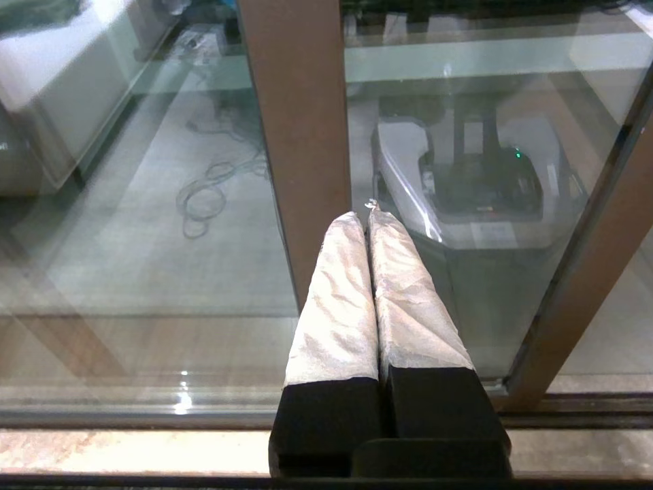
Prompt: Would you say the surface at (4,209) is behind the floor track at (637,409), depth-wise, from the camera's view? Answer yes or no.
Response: No

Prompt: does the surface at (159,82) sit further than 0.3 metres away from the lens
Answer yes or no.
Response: Yes

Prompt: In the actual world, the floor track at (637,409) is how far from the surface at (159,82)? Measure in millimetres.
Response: Around 1175 millimetres

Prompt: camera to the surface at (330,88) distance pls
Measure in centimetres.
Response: Around 41.3 centimetres

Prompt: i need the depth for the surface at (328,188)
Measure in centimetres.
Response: Around 50.4 centimetres

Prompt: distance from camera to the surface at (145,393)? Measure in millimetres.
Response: Around 1092 millimetres

